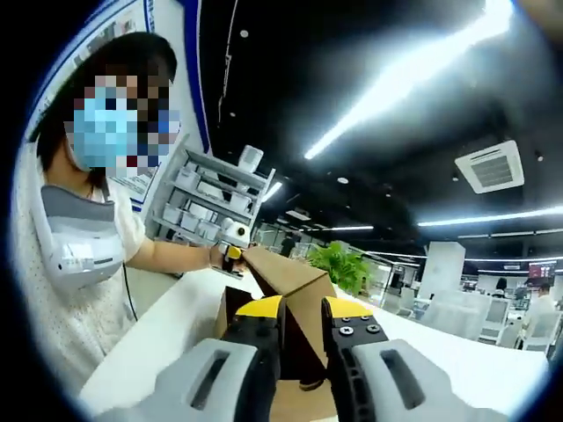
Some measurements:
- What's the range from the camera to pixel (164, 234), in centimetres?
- approximately 261 cm
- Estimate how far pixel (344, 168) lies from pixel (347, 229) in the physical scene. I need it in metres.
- approximately 2.65 m
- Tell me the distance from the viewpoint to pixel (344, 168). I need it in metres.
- approximately 3.13 m
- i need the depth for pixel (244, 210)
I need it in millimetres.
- approximately 2705 mm
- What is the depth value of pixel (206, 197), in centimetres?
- approximately 244 cm
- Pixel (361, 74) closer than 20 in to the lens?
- no
